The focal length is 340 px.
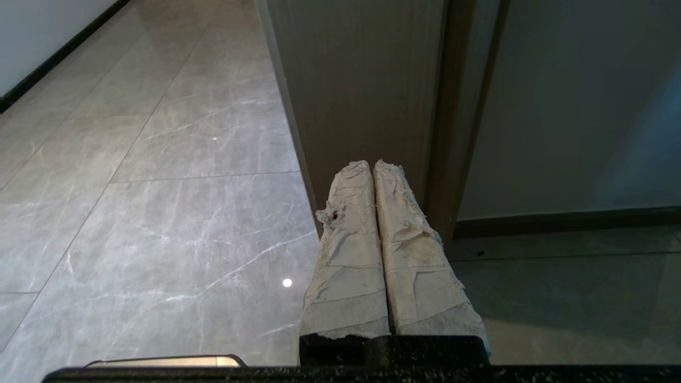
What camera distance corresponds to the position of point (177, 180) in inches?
46.89

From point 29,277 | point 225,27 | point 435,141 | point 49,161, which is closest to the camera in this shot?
point 435,141

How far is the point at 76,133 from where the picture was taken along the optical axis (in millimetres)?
1410

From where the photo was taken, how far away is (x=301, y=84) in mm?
413

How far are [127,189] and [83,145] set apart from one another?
1.230 feet

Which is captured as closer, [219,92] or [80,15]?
[219,92]

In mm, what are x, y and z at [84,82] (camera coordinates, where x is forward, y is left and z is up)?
(1702, 1277, 541)

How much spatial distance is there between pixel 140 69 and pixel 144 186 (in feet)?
2.88

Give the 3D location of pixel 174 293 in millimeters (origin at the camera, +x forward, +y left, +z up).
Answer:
(902, 438, -272)

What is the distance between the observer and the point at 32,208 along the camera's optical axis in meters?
1.15

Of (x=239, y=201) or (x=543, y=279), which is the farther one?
(x=239, y=201)

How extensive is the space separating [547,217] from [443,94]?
63.3cm

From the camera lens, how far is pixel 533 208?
33.76 inches

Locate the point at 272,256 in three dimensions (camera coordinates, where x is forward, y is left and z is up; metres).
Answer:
(0.948, 0.188, -0.181)

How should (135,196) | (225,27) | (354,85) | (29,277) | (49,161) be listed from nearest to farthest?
1. (354,85)
2. (29,277)
3. (135,196)
4. (49,161)
5. (225,27)

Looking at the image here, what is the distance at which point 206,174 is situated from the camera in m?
1.20

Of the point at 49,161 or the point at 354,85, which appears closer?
the point at 354,85

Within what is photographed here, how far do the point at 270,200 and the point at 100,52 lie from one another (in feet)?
5.31

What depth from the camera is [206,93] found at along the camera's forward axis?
4.981 ft

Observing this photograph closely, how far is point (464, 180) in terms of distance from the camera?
1.985 ft

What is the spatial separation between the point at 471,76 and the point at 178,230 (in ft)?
3.08

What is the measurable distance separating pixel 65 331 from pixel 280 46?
0.94 m

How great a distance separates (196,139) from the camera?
131.7cm
